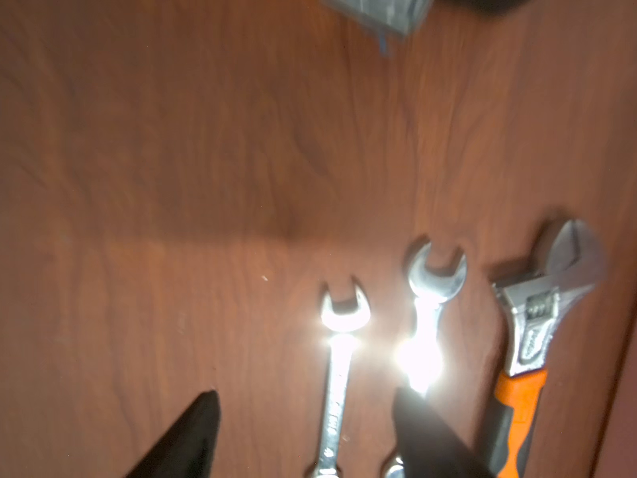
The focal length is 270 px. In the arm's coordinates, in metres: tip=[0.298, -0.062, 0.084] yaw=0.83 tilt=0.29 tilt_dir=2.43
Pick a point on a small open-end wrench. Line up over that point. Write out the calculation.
Small open-end wrench: pixel (342, 322)
Going straight down, the gripper lands at: (311, 308)
Offset right in the image ≈ 0.019 m
Offset up in the image ≈ -0.009 m
Image right, in the arm's axes = (cos(yaw), sin(yaw)) = (cos(0.83), sin(0.83)) = (0.675, 0.738)
Image up, in the arm's axes = (-sin(yaw), cos(yaw)) = (-0.738, 0.675)
Move = offset right × image right + offset up × image up = 0.019 × (0.675, 0.738) + (-0.009) × (-0.738, 0.675) = (0.019, 0.008) m
New position = tip + move = (0.298, -0.062) + (0.019, 0.008) = (0.317, -0.054) m
Length of the move = √(0.019² + 0.008²) = 0.021 m
Already lined up (within 0.02 m)? 0.021 ≥ 0.02, so no
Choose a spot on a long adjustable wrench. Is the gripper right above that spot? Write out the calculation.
Long adjustable wrench: pixel (538, 296)
Going straight down, the gripper lands at: (311, 308)
Offset right in the image ≈ 0.129 m
Offset up in the image ≈ 0.011 m
Image right, in the arm's axes = (cos(yaw), sin(yaw)) = (cos(0.83), sin(0.83)) = (0.675, 0.738)
Image up, in the arm's axes = (-sin(yaw), cos(yaw)) = (-0.738, 0.675)
Move = offset right × image right + offset up × image up = 0.129 × (0.675, 0.738) + 0.011 × (-0.738, 0.675) = (0.079, 0.103) m
New position = tip + move = (0.298, -0.062) + (0.079, 0.103) = (0.377, 0.041) m
Length of the move = √(0.079² + 0.103²) = 0.130 m
Lined up (within 0.02 m)? 0.130 ≥ 0.02, so no
